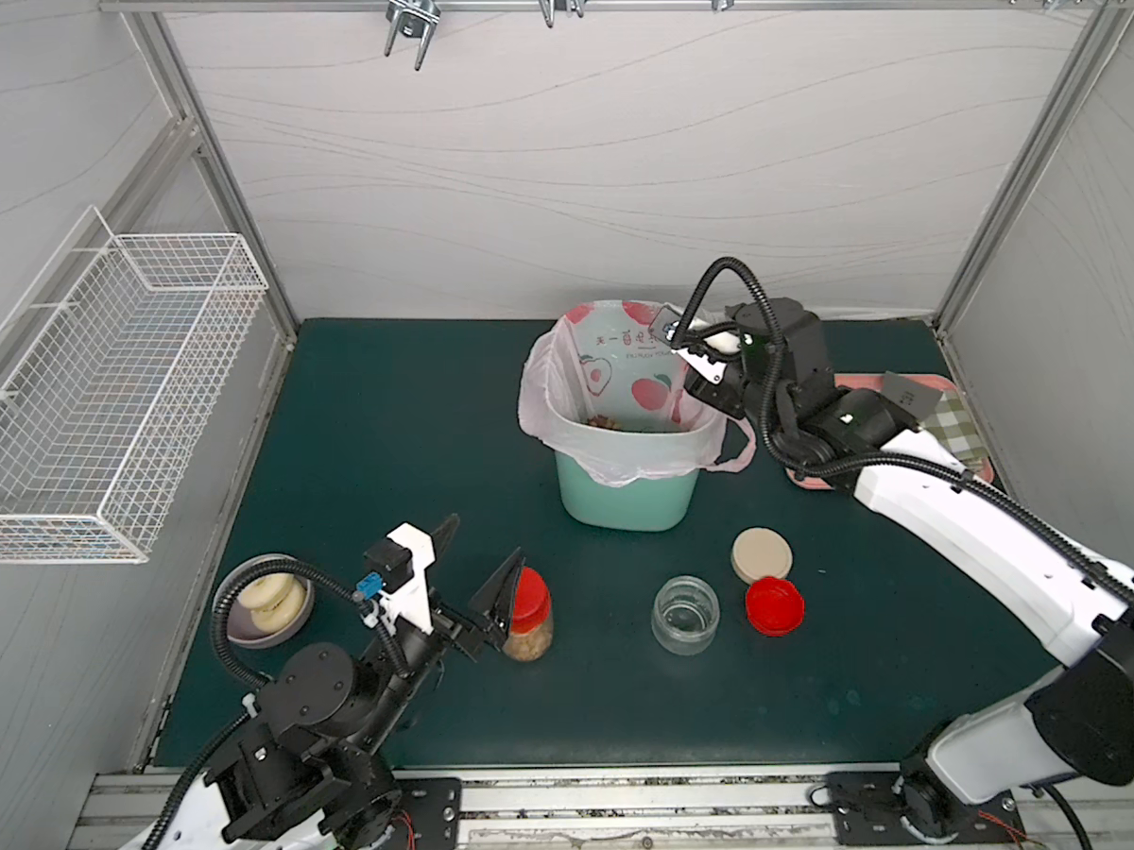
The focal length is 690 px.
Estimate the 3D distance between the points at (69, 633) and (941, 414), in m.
1.183
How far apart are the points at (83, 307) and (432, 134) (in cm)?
48.8
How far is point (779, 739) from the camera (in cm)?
80.4
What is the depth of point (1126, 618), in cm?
43.3
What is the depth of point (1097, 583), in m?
0.444
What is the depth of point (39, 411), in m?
0.663
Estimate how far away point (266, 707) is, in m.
0.495
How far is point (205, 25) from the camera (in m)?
0.872
